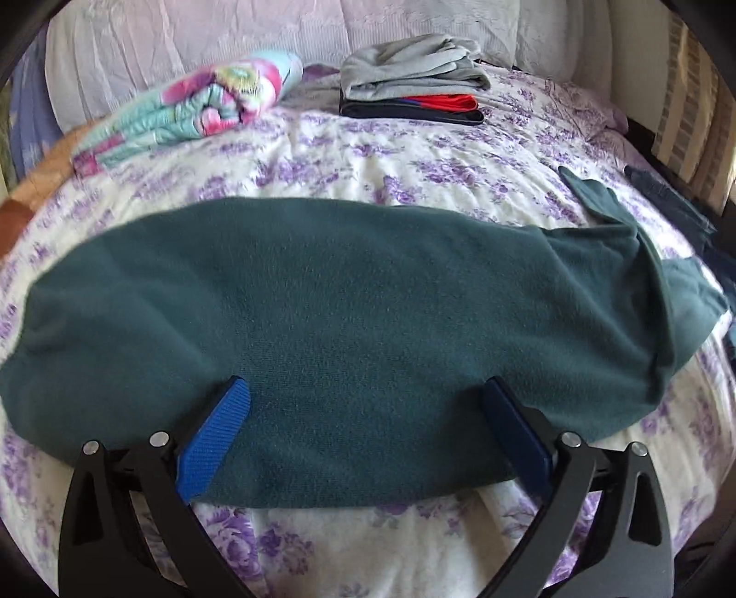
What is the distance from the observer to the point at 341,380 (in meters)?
0.100

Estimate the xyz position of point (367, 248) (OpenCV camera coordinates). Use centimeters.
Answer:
(0.1, -2.5, 13.1)

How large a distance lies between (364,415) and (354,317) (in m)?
0.040

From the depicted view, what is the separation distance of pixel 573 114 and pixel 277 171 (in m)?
0.848

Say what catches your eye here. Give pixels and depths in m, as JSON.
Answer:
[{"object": "floral bed", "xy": [414, 157], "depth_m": 0.267}, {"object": "teal pants", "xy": [349, 331], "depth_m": 0.111}]

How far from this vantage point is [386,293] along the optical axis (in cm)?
12.1

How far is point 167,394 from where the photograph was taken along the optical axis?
86 millimetres

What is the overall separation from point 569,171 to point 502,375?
357 millimetres

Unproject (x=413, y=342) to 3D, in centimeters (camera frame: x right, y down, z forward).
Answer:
(1.9, 1.6, 11.0)

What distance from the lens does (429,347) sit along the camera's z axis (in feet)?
0.359

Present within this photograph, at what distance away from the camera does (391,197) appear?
20.6cm

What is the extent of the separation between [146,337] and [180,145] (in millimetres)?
372

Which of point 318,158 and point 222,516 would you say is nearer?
point 222,516

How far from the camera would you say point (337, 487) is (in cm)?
7.8

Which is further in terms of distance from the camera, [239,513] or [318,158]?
[318,158]

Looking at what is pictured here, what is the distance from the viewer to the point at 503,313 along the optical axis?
0.395 ft

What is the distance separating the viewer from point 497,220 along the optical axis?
7.67 inches

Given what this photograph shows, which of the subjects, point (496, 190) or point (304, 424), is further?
point (496, 190)
